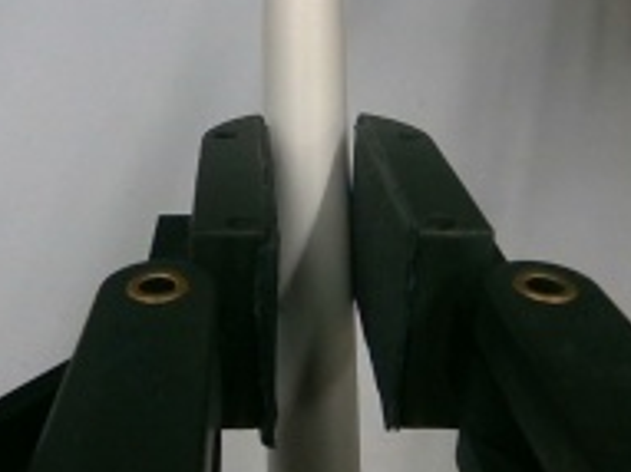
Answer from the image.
Operator: Checking: how far is the point at <520, 202> from my camera right now in cm?
Robot: roughly 21.9cm
Operator: What distance separates the point at <569, 140> from the point at <500, 31> in cm?
Robot: roughly 4.6cm
Operator: is the point at <113, 417> nearer to camera compared to the point at <586, 219>
Robot: yep
Operator: what is distance of the point at <500, 31> to the camera
(in cm)
Robot: roughly 24.6cm
Operator: The point at <120, 70> is how far from the point at <113, 417> in cm?
Robot: roughly 19.2cm
Operator: Work out how far the point at <586, 219> is from the point at <113, 361>. (in cm)
Robot: roughly 18.5cm
Operator: So how much further back is the point at <120, 70> than the point at <113, 361>, then in cm?
Robot: roughly 16.6cm
